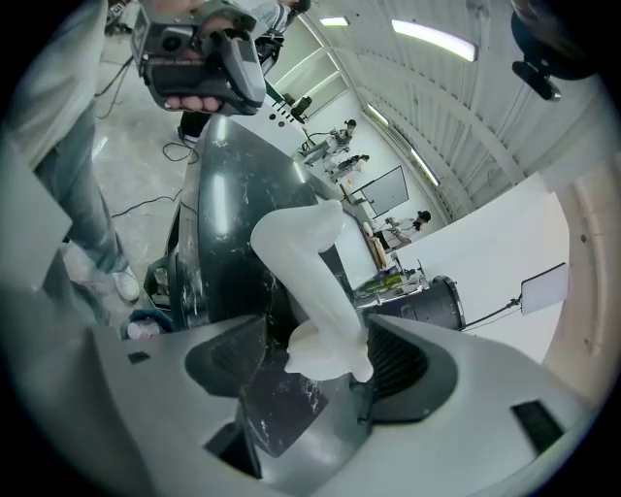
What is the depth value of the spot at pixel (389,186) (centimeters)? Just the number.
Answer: 287
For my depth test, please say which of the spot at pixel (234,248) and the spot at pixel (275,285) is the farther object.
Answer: spot at pixel (275,285)
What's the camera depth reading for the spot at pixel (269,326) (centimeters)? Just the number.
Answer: 14
